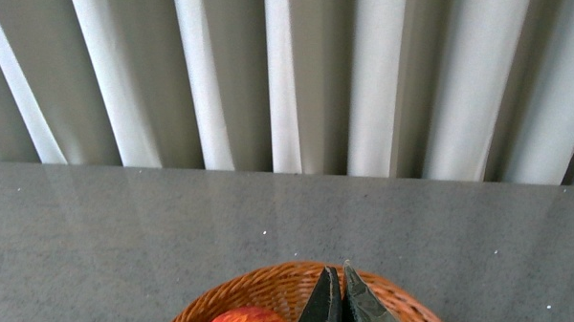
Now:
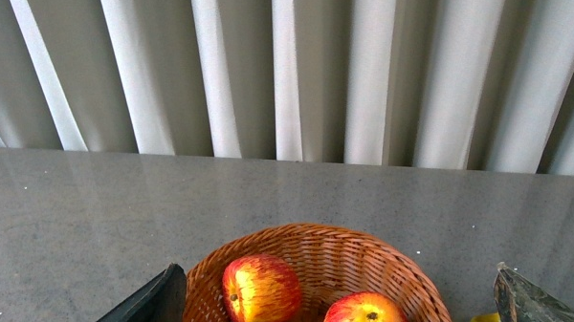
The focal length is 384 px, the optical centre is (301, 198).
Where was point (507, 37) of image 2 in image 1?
[532, 34]
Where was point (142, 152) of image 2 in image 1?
[126, 165]
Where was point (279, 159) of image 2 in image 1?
[276, 171]
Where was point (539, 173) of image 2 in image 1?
[564, 184]
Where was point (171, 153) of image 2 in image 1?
[158, 165]
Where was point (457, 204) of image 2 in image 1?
[476, 224]
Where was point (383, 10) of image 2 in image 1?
[391, 5]
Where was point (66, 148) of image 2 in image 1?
[44, 161]
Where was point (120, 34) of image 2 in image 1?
[93, 37]
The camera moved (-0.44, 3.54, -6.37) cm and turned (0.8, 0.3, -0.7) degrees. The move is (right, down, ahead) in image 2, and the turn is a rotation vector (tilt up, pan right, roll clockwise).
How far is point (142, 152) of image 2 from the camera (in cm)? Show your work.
In image 1: (126, 165)
Lens distortion: small
With the camera's turn undone = (126, 165) rotated by (-0.8, -0.3, 0.7) degrees = (124, 168)
Shift in x = 124 − 142 = -18 px
Pixels from centre = 124 − 301 = -177 px
Depth = (focal length × move right − pixels from centre × move ahead) ÷ shift = (384 × (-0.44) − (-177) × (-6.37)) ÷ (-18) = (-168.96 − 1127.49) ÷ (-18) = -1296.45 ÷ (-18) = 72.0 cm
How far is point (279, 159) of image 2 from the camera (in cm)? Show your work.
In image 1: (276, 171)
Lens distortion: small
With the camera's turn undone = (276, 171) rotated by (-0.8, -0.3, 0.7) degrees = (274, 176)
Shift in y = 176 − 159 = 17 px
Pixels from centre = 176 − 198 = -22 px
Depth = (focal length × move down − pixels from centre × move ahead) ÷ shift = (384 × 3.54 − (-22) × (-6.37)) ÷ 17 = (1359.36 − 140.14) ÷ 17 = 1219.22 ÷ 17 = 71.7 cm
